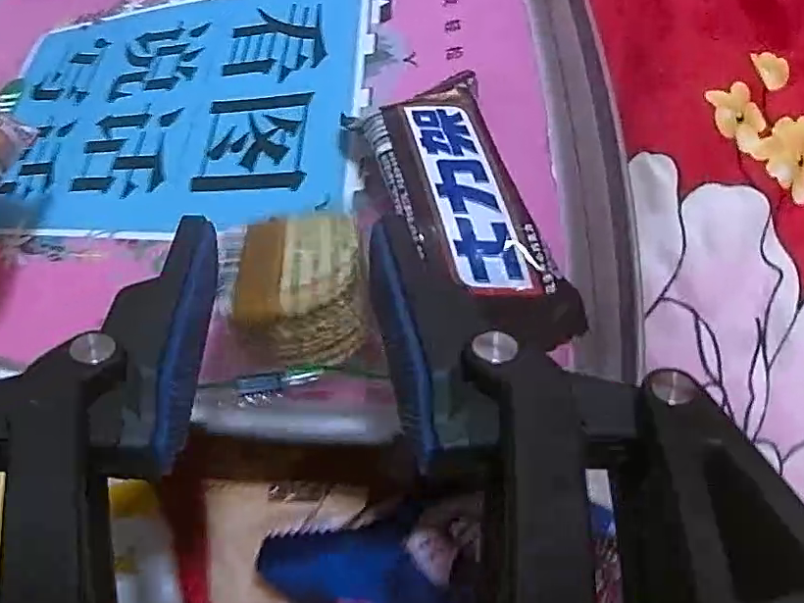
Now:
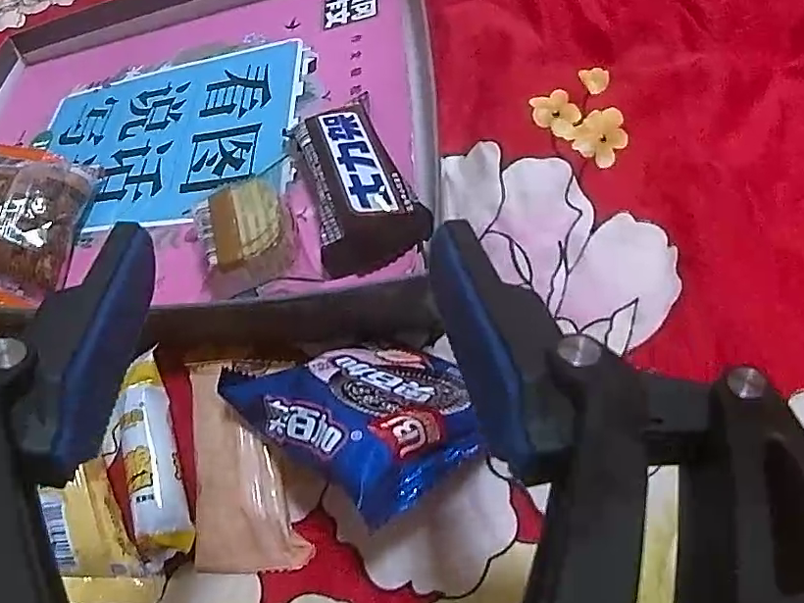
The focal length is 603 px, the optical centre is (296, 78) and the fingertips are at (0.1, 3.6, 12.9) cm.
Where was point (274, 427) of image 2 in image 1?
out of view
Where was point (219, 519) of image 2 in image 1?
out of view
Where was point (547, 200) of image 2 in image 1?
[739, 252]
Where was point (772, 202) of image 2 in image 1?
out of view
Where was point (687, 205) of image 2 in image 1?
out of view
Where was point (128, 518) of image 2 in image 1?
out of view
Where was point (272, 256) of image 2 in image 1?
[329, 320]
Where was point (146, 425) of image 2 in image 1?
[139, 584]
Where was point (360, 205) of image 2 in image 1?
[473, 275]
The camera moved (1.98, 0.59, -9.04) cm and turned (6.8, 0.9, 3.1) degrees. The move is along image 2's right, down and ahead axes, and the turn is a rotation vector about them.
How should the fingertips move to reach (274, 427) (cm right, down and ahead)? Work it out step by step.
Same point in image 1: out of view, so can't triangulate
Estimated depth: about 14.9 cm
Right of the camera: about -0.6 cm
Down from the camera: about 9.8 cm
From the fingertips = (right, down, depth) - fingertips = (-0.6, 9.8, 14.9) - (0.1, 3.6, 12.9) = (-0.7, 6.2, 2.0) cm
Between the fingers? no
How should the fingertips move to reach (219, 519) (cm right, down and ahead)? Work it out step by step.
Same point in image 1: out of view, so can't triangulate
Estimated depth: about 14.3 cm
Right of the camera: about -2.3 cm
Down from the camera: about 13.1 cm
From the fingertips = (right, down, depth) - fingertips = (-2.3, 13.1, 14.3) - (0.1, 3.6, 12.9) = (-2.4, 9.5, 1.4) cm
Between the fingers? no
